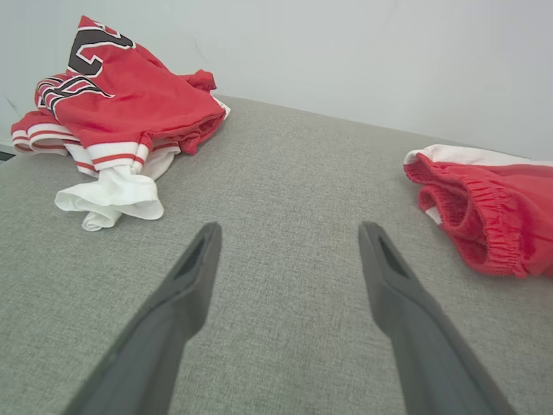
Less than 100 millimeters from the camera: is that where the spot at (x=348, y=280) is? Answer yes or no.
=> no
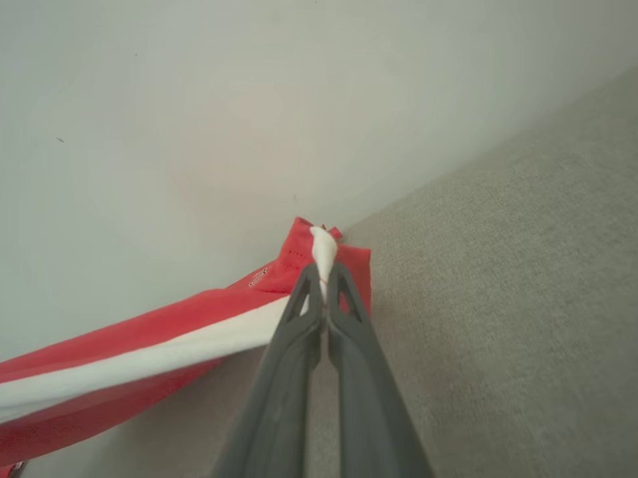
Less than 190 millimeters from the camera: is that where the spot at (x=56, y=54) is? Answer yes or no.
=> no
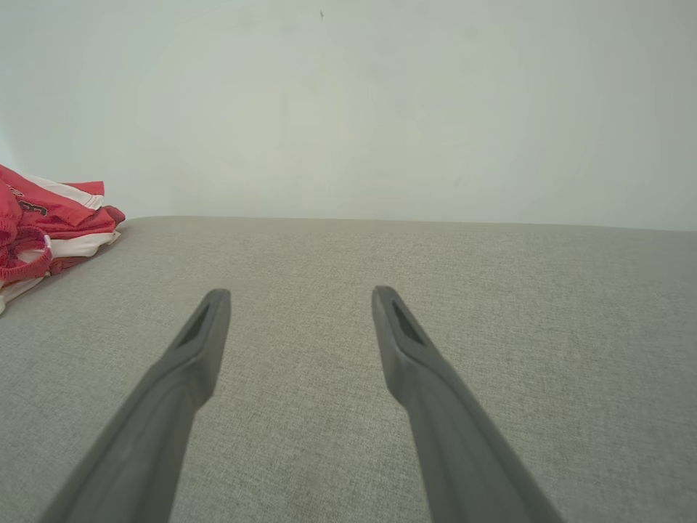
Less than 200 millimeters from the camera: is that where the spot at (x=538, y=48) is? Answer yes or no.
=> no
